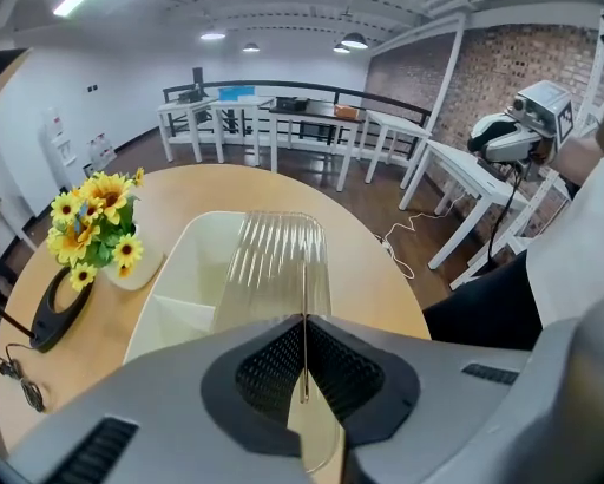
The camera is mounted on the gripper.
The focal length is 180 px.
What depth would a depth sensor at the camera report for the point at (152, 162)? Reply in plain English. Along the camera's viewing axis, the point at (152, 162) is 2.06m out.
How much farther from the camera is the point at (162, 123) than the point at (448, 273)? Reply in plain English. Along the optical axis, the point at (162, 123) lies beyond the point at (448, 273) by 0.27m.
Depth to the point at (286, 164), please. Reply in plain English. Relative to the camera, the point at (286, 164) sits at a depth of 2.34m.
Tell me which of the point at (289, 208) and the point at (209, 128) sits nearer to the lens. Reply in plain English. Of the point at (289, 208) and the point at (209, 128), the shallower in depth is the point at (289, 208).
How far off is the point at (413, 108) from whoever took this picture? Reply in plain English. The distance between the lens and the point at (413, 108) is 2.31m.
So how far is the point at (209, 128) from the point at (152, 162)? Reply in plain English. The direct distance between the point at (209, 128) and the point at (152, 162) works out to 1.16m.
